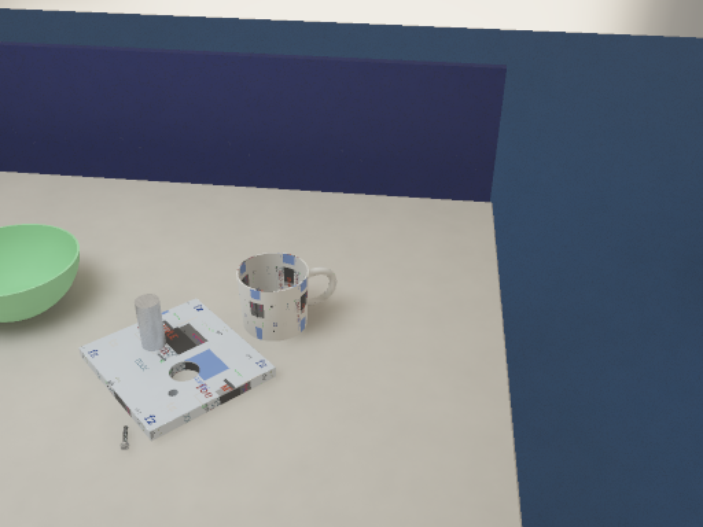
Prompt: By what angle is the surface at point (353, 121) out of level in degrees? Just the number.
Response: 90

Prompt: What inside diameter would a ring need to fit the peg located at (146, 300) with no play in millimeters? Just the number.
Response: 29

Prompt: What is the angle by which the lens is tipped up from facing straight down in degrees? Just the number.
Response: 57

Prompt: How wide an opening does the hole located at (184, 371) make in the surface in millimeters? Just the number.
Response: 36

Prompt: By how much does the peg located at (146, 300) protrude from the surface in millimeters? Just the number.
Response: 65

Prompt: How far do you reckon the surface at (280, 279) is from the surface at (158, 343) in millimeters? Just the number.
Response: 184

